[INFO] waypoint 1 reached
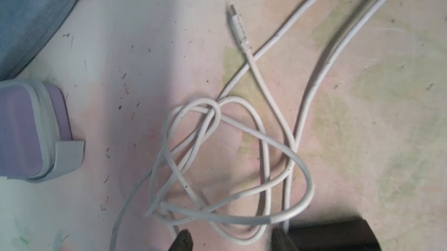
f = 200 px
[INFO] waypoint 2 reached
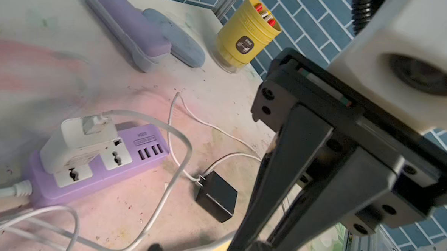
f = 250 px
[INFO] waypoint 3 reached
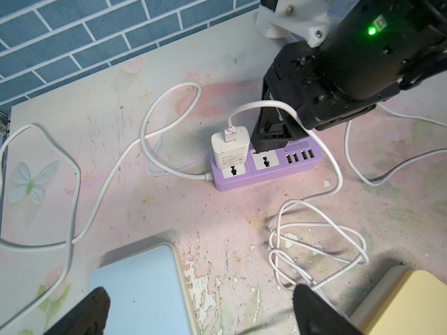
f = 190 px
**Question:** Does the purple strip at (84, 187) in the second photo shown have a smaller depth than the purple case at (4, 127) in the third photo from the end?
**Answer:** no

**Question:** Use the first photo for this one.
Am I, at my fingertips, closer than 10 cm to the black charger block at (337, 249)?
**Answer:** yes

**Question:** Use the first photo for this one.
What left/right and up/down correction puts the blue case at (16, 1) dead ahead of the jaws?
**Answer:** 16.4 cm to the left and 9.2 cm up

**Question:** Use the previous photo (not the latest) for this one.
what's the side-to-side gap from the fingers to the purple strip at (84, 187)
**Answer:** 11.9 cm to the left

